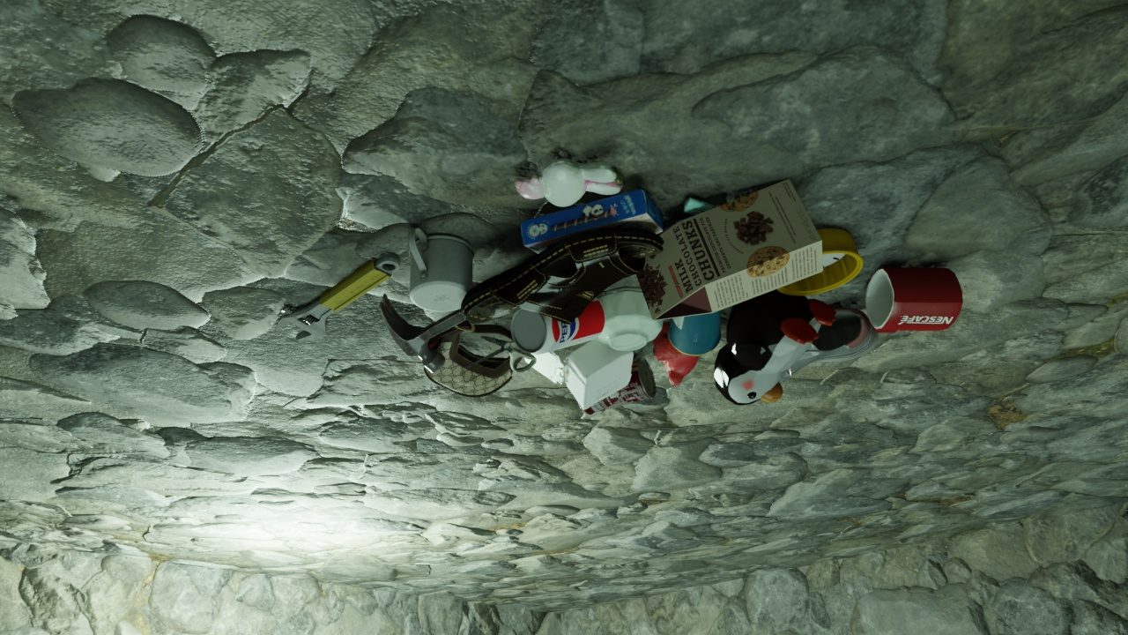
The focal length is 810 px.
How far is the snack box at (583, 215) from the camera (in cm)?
96.9
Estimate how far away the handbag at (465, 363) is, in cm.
126.0
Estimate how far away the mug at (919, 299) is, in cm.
114.1
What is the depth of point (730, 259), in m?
0.927
